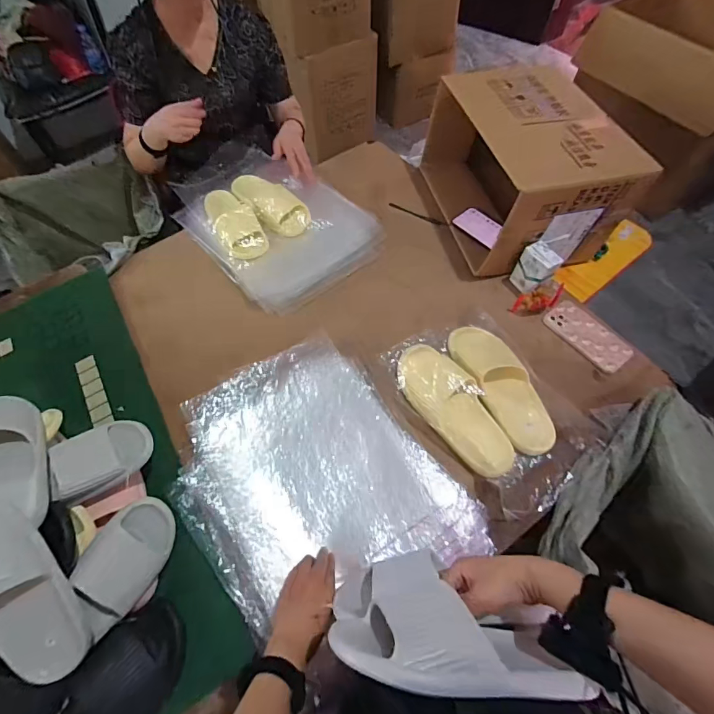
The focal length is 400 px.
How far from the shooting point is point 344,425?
709 mm

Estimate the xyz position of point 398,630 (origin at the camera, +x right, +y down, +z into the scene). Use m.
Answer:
(0.044, 0.302, 0.474)

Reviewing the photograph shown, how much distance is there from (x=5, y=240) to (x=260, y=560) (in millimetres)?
1034

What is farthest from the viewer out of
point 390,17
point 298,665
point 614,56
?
point 390,17

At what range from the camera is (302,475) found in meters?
0.68

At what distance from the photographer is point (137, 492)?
0.67m

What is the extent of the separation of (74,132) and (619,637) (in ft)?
7.79

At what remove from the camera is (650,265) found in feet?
4.91

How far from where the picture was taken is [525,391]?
0.73 metres

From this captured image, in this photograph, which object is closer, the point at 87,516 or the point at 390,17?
the point at 87,516

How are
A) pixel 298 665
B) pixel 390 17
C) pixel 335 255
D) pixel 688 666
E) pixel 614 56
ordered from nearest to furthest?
1. pixel 688 666
2. pixel 298 665
3. pixel 335 255
4. pixel 614 56
5. pixel 390 17

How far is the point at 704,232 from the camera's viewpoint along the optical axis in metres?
1.61

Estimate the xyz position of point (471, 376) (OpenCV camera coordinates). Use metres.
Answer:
(0.199, 0.031, 0.725)

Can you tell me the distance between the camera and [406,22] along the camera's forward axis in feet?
5.27

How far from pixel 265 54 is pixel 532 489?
1.16 m

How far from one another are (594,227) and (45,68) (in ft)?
6.74

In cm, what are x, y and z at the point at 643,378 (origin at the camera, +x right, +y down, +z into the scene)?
(51.4, 3.5, 75.7)

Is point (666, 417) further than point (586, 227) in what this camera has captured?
No

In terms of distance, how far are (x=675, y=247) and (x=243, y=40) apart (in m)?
1.60

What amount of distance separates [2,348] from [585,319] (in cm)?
120.0

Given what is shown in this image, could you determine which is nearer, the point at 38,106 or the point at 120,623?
the point at 120,623

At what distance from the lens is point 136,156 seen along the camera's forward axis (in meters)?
0.96

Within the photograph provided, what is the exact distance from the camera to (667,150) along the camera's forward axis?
1.41 metres
